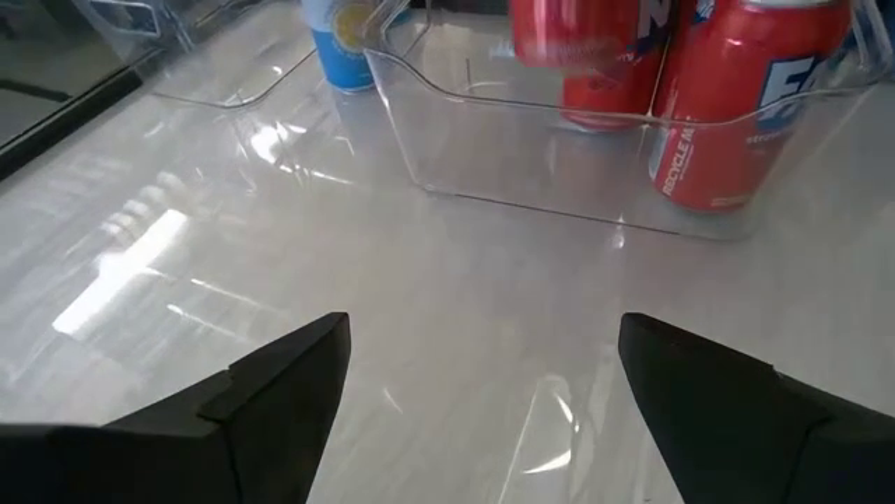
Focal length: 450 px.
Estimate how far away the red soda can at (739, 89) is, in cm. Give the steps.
Actual span: about 6.2 cm
Endpoints: (679, 57), (796, 120)
Span in pixels = sqrt((796 - 679)^2 + (120 - 57)^2) = 133 px
Distance from the camera = focal length * actual span / span in pixels = 450 * 6.2 / 133 = 21.0 cm
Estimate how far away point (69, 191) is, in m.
0.371
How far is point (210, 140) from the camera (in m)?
0.396
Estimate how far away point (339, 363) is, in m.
0.099
